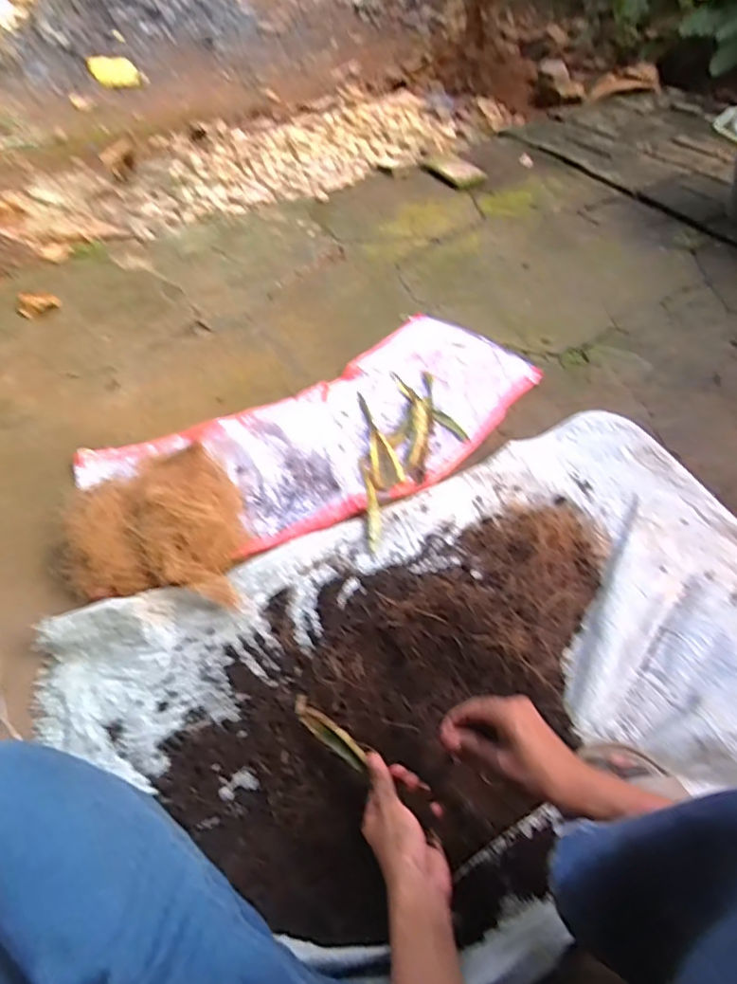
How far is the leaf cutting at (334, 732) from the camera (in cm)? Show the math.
Endpoints: (294, 704), (368, 767)
Real size ≈ 10.3 cm
Apparent size = sqrt((368 - 294)^2 + (767 - 704)^2) = 97 px
Focal length ≈ 550 px
Distance = focal length * real size / apparent size = 550 * 10.3 / 97 = 58.4 cm
